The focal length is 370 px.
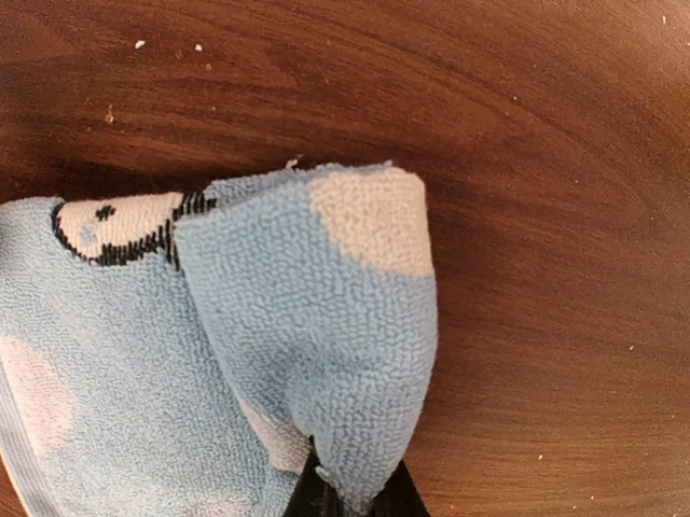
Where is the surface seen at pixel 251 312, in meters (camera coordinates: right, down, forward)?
(-0.020, 0.011, 0.072)

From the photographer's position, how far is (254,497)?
0.304 ft

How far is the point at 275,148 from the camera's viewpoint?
3.89 inches

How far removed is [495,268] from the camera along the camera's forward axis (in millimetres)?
109

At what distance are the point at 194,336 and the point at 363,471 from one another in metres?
0.05

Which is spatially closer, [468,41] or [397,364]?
[397,364]

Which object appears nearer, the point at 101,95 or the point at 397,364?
the point at 397,364

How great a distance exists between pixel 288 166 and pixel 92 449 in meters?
0.11

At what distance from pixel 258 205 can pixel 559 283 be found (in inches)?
4.05

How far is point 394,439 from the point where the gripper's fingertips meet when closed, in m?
0.03

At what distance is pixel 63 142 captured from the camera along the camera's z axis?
0.09 meters

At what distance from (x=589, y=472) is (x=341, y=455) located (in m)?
0.15

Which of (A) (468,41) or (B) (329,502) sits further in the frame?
(A) (468,41)

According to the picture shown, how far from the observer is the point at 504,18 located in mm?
101

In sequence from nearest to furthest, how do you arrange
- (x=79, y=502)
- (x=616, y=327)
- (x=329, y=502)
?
(x=329, y=502) → (x=79, y=502) → (x=616, y=327)

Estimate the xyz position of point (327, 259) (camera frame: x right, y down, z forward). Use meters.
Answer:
(-0.004, 0.000, 0.063)

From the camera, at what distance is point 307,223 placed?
0.06m

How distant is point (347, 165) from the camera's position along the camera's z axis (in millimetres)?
101

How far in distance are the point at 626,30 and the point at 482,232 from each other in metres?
0.12

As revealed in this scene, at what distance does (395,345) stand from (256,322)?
0.03 m

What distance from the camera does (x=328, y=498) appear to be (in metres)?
0.06

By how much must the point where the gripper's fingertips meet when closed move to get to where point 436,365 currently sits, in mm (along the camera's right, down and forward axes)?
(26, -20, 19)

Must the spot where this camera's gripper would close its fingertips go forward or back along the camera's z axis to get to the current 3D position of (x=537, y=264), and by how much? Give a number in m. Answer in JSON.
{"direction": "forward", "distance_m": 0.019}

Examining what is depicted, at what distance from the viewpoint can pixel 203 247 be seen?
0.07 meters

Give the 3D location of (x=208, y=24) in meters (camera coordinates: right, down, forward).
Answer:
(-0.044, -0.072, 0.092)

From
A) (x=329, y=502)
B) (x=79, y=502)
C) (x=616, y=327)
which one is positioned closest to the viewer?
(x=329, y=502)

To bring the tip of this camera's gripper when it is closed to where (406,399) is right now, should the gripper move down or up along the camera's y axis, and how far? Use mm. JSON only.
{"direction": "up", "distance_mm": 28}
